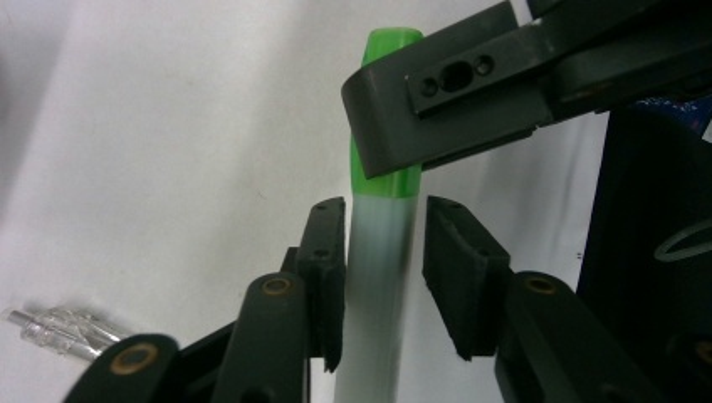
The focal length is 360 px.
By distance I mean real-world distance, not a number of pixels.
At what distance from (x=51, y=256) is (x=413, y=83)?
6.32 inches

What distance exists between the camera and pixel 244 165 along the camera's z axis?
154mm

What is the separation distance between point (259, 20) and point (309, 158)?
64 millimetres

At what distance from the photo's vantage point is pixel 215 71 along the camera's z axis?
155 millimetres

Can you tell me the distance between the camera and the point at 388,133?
77 mm

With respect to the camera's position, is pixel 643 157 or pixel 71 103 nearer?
pixel 71 103

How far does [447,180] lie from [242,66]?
102 mm

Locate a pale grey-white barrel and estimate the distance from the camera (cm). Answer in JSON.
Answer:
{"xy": [378, 277], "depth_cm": 8.2}

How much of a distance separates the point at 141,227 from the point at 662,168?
0.247 m

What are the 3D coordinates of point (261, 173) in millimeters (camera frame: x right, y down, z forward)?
(-39, -11, 154)

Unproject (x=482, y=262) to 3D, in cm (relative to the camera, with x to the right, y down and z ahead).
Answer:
(2.5, 1.2, 7.1)

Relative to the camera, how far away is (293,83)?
0.516ft

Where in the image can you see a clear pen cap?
[59, 329]

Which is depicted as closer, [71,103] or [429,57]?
[429,57]

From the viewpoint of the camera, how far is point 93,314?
0.146 meters

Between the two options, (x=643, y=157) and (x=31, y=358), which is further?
(x=643, y=157)

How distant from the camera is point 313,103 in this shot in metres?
0.157

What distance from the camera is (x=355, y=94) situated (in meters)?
0.080

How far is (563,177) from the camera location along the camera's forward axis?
0.536 ft
